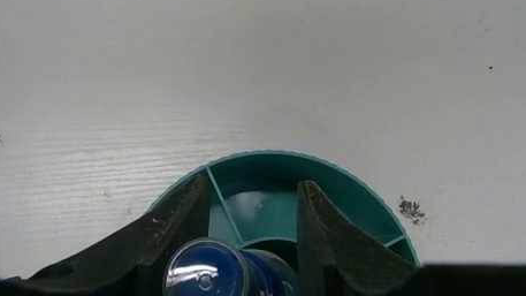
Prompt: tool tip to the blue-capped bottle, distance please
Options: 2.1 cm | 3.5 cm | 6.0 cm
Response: 6.0 cm

